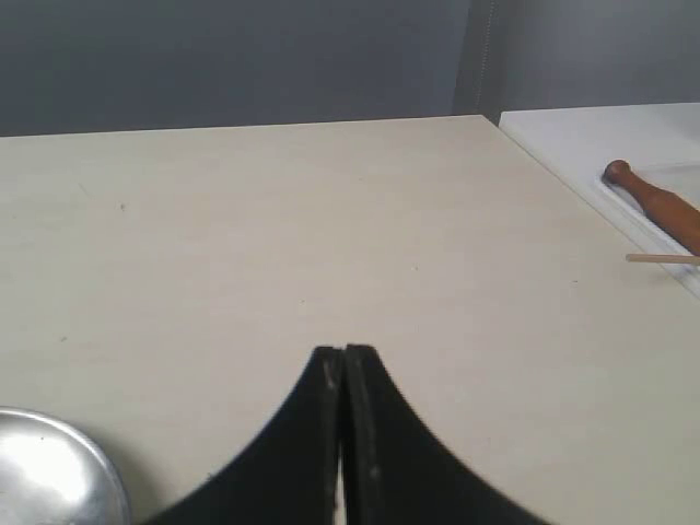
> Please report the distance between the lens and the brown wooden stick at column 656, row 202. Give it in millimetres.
501
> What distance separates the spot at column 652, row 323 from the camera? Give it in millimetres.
396
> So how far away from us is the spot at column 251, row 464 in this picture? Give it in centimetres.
7.2
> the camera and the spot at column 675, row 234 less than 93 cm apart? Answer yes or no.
yes
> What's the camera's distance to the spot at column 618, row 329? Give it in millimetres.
388
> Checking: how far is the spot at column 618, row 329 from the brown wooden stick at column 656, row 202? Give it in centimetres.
17.5
